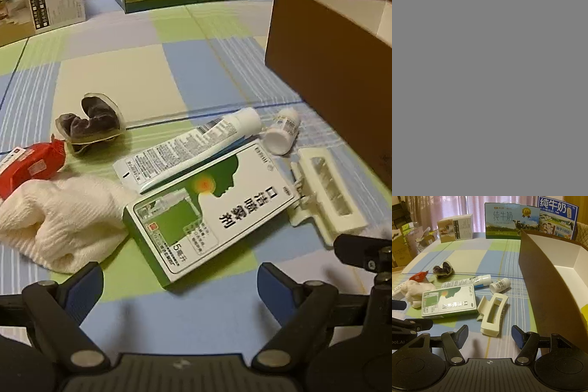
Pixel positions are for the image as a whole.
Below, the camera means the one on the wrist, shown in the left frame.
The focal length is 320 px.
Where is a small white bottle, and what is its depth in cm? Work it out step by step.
Location: (282, 129)
Endpoints: (272, 123), (295, 142)
Span in the image = √((295 - 272)² + (142 - 123)²) = 30 px
Physical span ≈ 2.7 cm
Depth = focal length × physical span / span in the image = 320 × 2.7 / 30 = 28.8 cm
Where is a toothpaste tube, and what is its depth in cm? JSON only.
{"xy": [190, 154], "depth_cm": 27.2}
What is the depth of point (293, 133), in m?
0.279
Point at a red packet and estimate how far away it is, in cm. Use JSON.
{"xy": [30, 171], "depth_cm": 20.9}
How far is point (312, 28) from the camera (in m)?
0.281
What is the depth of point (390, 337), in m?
0.058
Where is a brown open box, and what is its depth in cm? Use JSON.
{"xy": [382, 88], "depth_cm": 23.0}
